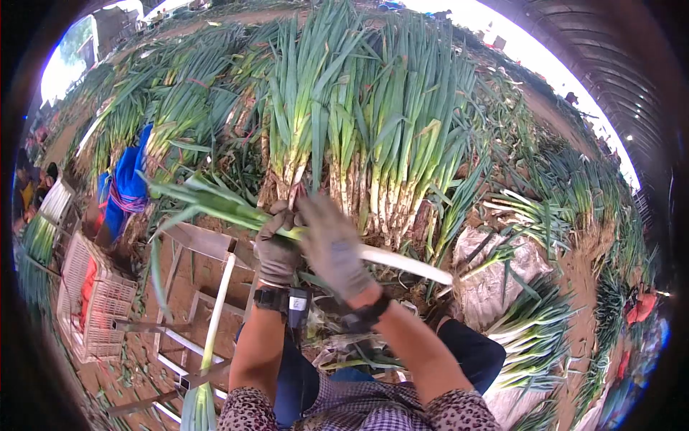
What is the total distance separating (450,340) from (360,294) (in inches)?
18.65

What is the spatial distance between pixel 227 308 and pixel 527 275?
166.0cm

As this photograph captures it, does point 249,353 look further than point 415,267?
No

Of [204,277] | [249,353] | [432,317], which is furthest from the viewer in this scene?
[432,317]

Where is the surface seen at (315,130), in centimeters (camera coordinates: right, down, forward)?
(-13.1, -33.1, 78.1)

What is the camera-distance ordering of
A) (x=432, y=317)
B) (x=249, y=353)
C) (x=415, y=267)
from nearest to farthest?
(x=249, y=353)
(x=415, y=267)
(x=432, y=317)

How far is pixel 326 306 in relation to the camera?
2.531ft

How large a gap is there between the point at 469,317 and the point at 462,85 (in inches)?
48.29

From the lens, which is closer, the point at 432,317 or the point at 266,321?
the point at 266,321

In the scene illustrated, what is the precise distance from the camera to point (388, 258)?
1.264 ft

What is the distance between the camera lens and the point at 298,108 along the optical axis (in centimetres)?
76.7

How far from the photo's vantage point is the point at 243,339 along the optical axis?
0.906ft

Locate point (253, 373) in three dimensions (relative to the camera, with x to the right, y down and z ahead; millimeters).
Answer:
(-150, 242, 257)

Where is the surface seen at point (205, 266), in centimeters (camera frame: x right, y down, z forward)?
(-61.0, 20.4, 76.9)

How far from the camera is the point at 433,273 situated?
1.284 ft

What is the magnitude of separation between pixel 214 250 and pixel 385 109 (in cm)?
72.7

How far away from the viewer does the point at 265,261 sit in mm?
350

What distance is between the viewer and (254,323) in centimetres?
29.3

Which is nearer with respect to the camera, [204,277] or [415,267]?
[415,267]

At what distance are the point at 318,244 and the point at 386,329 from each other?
0.173 metres

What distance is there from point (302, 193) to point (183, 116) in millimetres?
810

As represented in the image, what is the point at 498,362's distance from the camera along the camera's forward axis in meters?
0.408

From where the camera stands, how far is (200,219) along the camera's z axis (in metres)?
0.852
